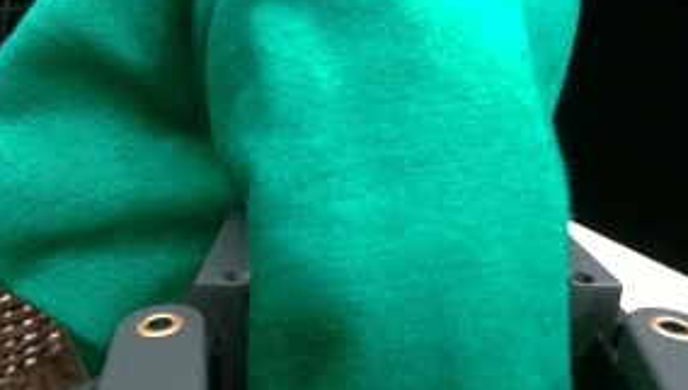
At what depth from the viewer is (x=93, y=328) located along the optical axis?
0.295ft

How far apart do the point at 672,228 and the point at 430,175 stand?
3.993 ft

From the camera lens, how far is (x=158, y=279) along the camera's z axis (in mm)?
94

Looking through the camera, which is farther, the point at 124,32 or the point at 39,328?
the point at 39,328

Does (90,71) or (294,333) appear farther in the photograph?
(90,71)

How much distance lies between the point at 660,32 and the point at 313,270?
49.48 inches

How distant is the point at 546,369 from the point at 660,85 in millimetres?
1227

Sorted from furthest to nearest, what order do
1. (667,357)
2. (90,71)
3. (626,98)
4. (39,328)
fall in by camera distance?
(626,98) → (39,328) → (90,71) → (667,357)

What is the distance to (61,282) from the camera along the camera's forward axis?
3.56 inches

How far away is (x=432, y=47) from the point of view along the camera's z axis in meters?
0.065

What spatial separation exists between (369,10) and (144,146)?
0.158 feet

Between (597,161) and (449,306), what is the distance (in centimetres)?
128.5

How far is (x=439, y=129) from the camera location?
6.5cm

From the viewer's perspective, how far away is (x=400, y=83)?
6.6 centimetres

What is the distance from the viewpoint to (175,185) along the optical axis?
0.093 meters

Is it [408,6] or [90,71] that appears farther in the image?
[90,71]

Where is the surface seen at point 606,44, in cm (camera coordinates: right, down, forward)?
(58.9, -33.7, 118.5)

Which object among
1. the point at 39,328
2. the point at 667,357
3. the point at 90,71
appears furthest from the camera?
the point at 39,328

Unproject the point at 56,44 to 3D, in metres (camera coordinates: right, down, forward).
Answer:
(-0.047, -0.025, 0.085)

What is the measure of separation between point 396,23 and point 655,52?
1.242 meters

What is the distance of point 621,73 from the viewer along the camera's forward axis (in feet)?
3.809

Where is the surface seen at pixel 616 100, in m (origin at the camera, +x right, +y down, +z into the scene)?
(0.605, -0.210, 1.174)

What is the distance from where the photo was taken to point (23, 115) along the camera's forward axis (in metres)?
0.088
